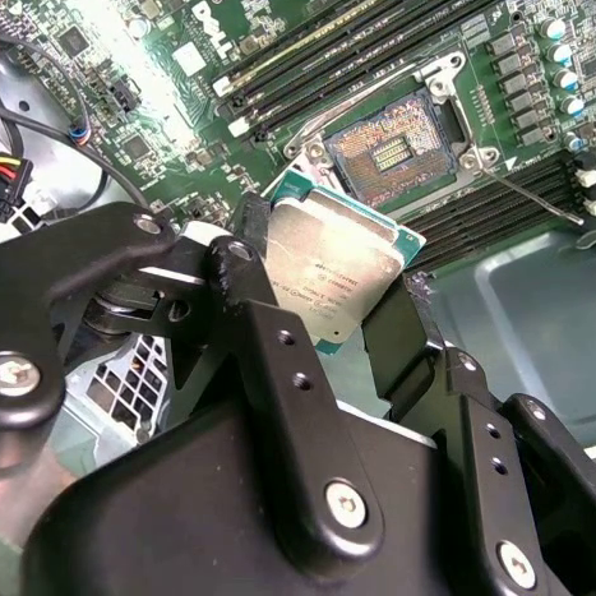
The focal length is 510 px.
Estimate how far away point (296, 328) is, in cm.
9.5
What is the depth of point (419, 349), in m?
0.12
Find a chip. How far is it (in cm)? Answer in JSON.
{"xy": [392, 152], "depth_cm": 27.6}
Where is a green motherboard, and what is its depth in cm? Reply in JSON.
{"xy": [401, 91], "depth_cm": 25.8}
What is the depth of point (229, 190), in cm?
29.4
